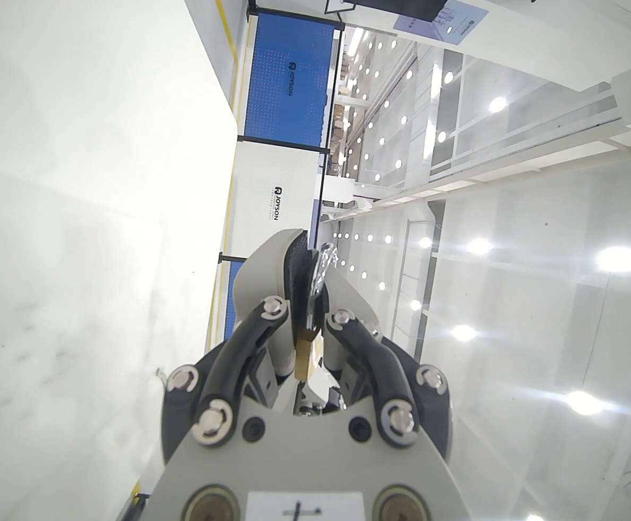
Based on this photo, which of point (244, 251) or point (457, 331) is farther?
point (457, 331)

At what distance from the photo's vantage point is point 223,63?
6.912 feet

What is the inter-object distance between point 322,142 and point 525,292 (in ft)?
20.894

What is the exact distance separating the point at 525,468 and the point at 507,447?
0.600m

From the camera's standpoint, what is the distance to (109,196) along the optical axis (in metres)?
0.193

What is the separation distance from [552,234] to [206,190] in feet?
24.273

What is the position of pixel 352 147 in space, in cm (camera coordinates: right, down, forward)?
(172.8, -522.4, 1155.2)

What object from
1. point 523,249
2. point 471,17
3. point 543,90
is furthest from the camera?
point 523,249

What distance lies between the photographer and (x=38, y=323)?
0.477 feet

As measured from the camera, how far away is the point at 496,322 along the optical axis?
22.529 feet

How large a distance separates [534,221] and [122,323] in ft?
25.567

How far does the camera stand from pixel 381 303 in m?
11.525

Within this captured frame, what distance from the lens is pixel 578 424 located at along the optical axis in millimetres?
4725

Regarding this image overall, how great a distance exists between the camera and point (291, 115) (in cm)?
279.2

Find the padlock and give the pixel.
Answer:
(304, 358)

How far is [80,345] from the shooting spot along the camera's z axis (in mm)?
186

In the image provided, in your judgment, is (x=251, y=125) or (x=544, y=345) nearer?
(x=251, y=125)

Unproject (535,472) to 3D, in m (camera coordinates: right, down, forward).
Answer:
(5.209, 5.019, 5.535)
